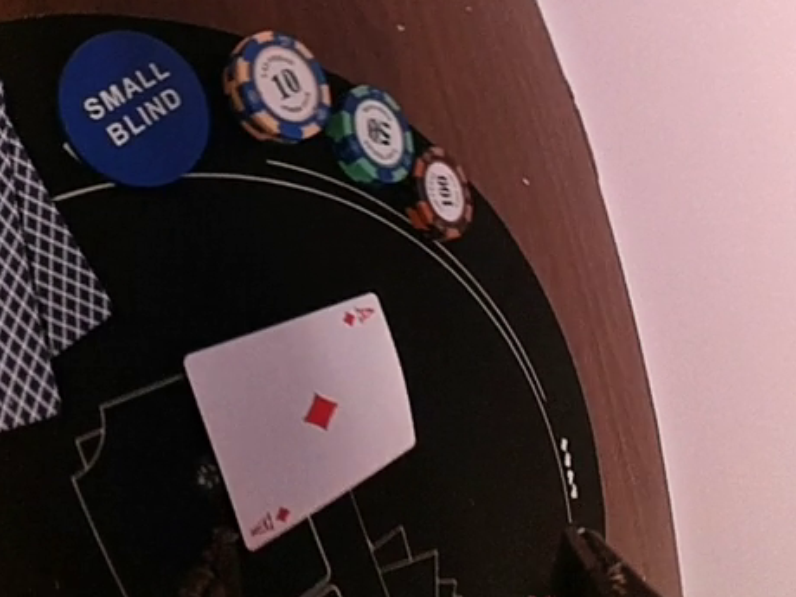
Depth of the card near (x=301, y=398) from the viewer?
Roughly 18.3 centimeters.
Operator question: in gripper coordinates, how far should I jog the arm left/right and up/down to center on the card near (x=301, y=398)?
Left 3.1 centimeters, then down 3.0 centimeters.
